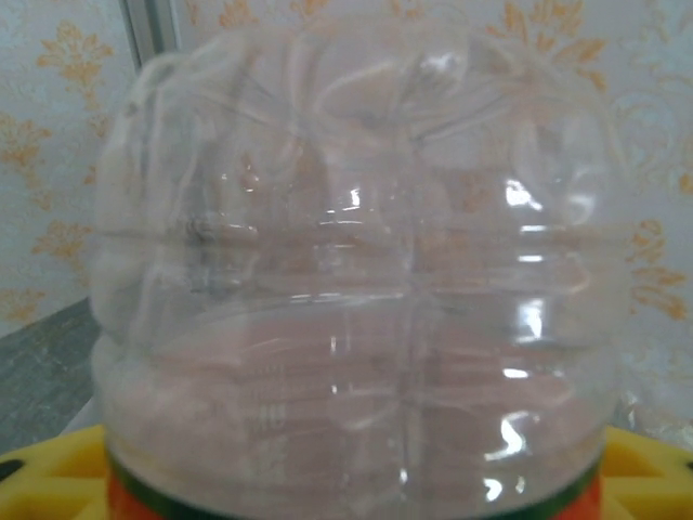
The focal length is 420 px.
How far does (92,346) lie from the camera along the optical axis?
48.7 centimetres

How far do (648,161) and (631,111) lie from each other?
20mm

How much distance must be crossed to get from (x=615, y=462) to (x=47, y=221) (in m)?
0.522

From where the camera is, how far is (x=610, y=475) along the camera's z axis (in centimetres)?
6.7

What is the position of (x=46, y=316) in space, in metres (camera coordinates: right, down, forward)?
(-0.367, 0.073, 0.505)

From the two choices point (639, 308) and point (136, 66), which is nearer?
point (639, 308)

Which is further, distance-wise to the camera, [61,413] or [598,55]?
[61,413]

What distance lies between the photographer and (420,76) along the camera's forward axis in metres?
0.160

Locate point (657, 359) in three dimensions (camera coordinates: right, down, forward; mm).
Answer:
(135, 45, 184)

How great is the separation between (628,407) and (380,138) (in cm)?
16.9

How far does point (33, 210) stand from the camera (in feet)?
1.383

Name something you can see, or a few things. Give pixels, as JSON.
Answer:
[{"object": "clear bottle", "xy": [357, 271]}]

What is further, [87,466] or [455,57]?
[455,57]

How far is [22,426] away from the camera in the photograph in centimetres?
42.1

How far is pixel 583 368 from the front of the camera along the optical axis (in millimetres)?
146

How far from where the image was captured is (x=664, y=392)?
7.33 inches

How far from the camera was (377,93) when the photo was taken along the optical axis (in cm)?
17.0
